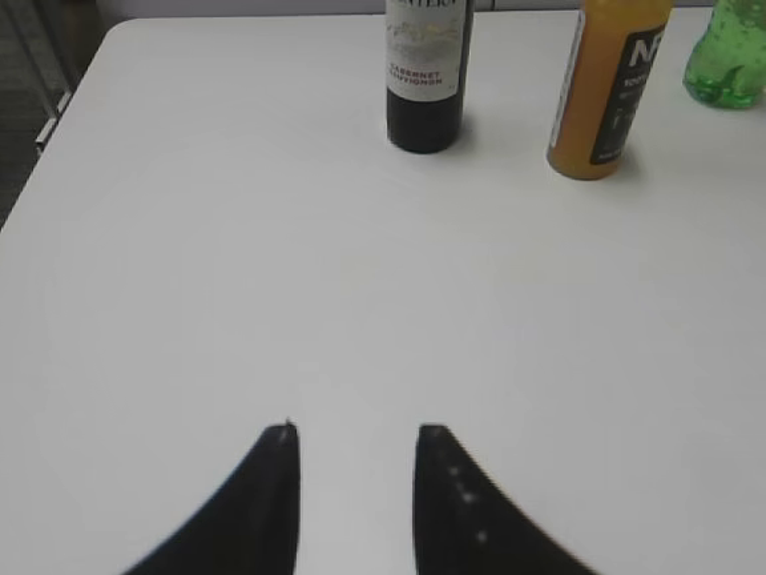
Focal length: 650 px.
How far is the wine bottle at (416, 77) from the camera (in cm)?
49.2
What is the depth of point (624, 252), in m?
0.449
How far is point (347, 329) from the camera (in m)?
0.427
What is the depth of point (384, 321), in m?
0.429
